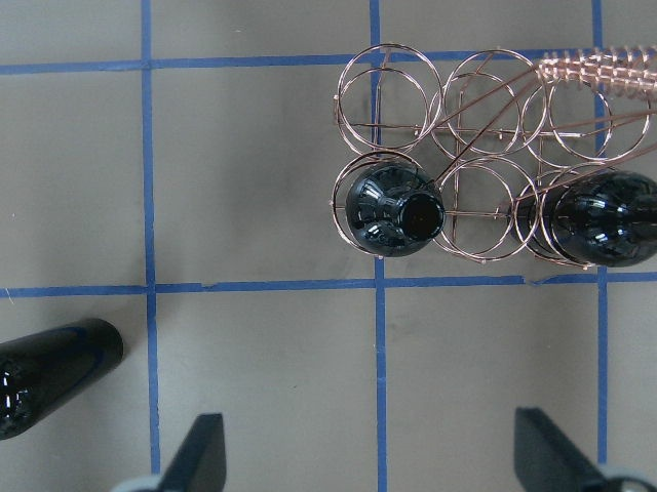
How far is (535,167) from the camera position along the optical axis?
49.9 cm

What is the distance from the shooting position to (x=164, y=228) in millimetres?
504

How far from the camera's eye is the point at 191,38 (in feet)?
1.636

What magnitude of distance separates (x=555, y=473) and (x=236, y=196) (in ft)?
1.408

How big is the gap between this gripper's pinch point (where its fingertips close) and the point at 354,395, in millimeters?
362

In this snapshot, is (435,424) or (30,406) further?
(435,424)

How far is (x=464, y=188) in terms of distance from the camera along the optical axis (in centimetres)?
50.1

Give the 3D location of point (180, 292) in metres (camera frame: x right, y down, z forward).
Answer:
(-0.159, 0.049, 0.506)

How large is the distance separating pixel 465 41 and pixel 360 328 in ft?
1.052

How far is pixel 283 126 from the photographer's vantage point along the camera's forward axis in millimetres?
501

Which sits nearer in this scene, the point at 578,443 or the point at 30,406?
the point at 30,406

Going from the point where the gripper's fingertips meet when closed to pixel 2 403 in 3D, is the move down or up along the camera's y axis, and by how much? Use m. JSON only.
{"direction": "down", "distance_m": 0.056}

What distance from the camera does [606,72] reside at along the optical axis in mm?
183

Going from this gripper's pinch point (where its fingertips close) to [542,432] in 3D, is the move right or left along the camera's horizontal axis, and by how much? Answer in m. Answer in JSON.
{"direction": "right", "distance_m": 0.045}

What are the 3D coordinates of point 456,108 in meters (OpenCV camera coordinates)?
(0.131, -0.145, 0.500)

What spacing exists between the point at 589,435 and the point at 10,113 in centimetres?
70.4

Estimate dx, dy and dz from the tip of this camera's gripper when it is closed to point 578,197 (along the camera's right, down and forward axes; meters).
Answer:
(0.174, -0.094, 0.197)

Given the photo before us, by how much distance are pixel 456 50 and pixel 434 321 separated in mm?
285

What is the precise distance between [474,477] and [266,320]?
27.9 centimetres

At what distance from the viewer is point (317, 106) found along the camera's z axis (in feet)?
1.641

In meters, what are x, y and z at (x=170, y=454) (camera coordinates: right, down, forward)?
(-0.171, 0.224, 0.510)

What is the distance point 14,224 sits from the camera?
505mm

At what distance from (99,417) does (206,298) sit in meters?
0.173

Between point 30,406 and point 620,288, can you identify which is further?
point 620,288

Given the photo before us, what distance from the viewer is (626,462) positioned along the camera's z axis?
50.9 cm
